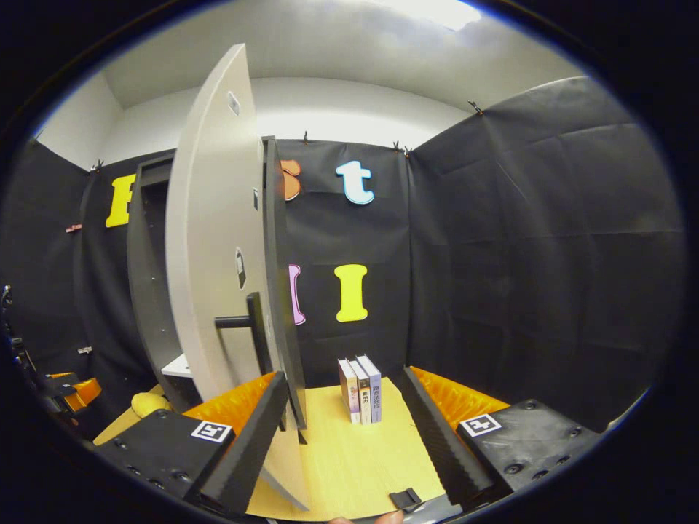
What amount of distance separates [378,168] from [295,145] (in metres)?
0.504

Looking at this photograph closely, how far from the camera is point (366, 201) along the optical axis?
1.225m

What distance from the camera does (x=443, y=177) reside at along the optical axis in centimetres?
103.8

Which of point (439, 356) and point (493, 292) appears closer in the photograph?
point (493, 292)

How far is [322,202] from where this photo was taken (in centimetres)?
113.4

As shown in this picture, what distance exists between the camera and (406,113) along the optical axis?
1447 mm

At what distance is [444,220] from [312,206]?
654 millimetres

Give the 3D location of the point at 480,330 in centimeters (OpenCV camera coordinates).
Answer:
(56.5, 32.6, 85.1)

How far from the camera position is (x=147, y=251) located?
46.2 centimetres

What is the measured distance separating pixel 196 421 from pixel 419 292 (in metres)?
1.253

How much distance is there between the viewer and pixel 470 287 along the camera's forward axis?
919mm

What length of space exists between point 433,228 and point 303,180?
0.720 m

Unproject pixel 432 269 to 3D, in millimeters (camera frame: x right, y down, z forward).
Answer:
(429, 43, 1146)

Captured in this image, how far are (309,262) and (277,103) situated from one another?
110.5 cm

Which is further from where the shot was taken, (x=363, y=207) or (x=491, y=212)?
(x=363, y=207)

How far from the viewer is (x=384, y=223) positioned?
125.7 cm

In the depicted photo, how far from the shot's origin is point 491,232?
0.810 metres

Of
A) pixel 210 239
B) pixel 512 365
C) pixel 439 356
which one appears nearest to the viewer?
pixel 210 239

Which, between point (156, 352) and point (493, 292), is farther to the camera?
point (493, 292)

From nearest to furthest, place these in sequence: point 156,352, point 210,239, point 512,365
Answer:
point 210,239
point 156,352
point 512,365

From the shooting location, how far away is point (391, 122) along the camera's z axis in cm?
137.4

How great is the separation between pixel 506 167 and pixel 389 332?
3.584ft

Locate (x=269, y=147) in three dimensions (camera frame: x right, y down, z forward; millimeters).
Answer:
(-183, -307, 464)
